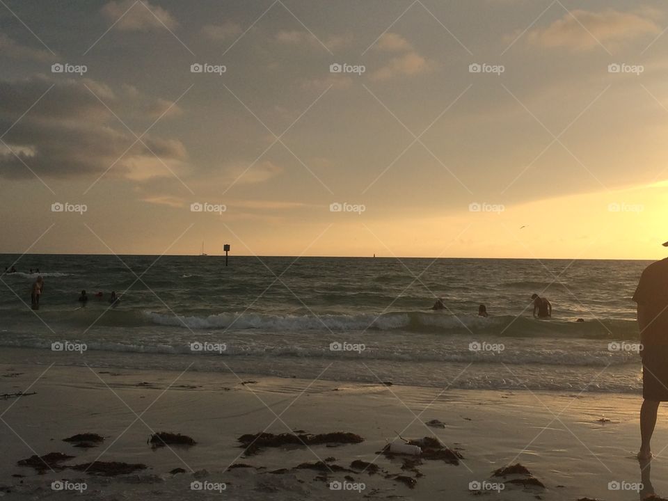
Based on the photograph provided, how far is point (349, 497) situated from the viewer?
4.84 meters

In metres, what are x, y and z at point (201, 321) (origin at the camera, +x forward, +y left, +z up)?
(23.88, 5.63, -3.00)

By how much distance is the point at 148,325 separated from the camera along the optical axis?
73.8ft

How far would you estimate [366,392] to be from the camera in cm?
995

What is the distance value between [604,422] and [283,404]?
4695mm

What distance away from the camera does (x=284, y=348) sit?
15297mm

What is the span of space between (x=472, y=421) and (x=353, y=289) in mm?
32920

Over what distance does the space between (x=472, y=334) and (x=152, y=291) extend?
2472 centimetres

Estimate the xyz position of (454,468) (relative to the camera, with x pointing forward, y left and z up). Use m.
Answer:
(5.77, -1.24, -2.24)

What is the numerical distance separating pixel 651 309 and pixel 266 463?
14.1 ft

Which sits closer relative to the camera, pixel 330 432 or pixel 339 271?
pixel 330 432

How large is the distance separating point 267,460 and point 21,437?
310 cm

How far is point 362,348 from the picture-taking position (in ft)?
51.5

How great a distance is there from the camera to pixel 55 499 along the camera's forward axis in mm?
4594

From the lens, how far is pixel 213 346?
632 inches

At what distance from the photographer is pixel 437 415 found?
26.8ft

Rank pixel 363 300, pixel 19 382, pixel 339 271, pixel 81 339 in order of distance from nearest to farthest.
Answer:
pixel 19 382 → pixel 81 339 → pixel 363 300 → pixel 339 271

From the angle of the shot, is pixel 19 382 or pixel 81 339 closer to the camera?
pixel 19 382

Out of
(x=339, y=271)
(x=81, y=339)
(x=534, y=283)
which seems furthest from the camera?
(x=339, y=271)

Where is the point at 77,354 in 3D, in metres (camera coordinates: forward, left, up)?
(14.34, 6.54, -2.65)

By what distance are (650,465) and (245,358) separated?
973 centimetres

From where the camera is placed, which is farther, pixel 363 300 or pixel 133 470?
pixel 363 300

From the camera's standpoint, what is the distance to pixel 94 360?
44.0 ft
